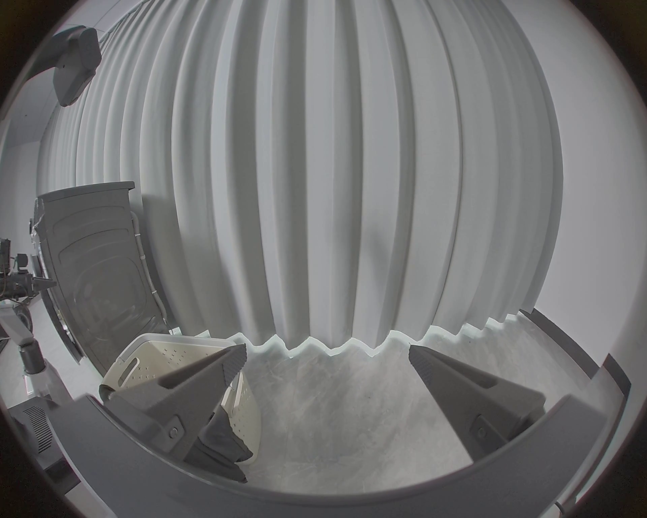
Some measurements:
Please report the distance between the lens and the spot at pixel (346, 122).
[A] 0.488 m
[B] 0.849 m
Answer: [A] 0.488 m
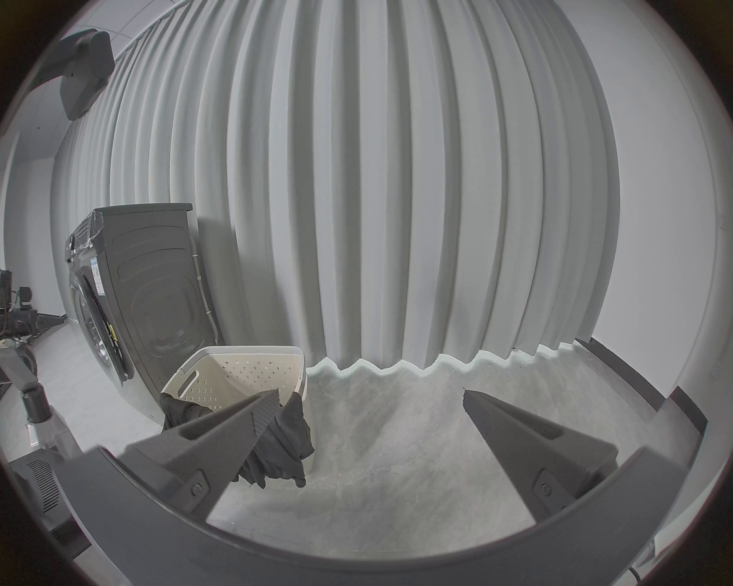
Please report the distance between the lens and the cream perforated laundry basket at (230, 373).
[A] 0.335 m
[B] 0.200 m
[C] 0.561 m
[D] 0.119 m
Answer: [C] 0.561 m
